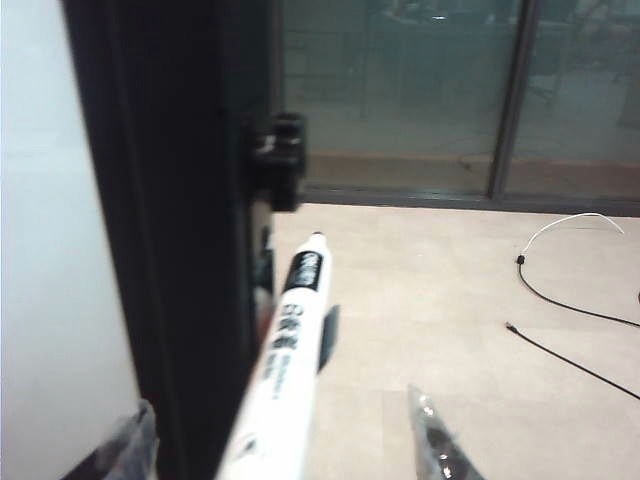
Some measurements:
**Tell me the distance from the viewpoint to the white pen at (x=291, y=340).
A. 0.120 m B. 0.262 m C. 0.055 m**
A

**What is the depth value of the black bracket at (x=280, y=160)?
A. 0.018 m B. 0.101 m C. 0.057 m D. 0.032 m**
B

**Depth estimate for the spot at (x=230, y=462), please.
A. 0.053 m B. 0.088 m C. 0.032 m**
B

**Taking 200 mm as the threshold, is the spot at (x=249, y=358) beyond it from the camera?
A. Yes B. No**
B

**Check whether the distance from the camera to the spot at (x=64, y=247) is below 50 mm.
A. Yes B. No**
B

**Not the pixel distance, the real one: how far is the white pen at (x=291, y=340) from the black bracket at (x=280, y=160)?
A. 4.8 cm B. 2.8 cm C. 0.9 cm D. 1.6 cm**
A

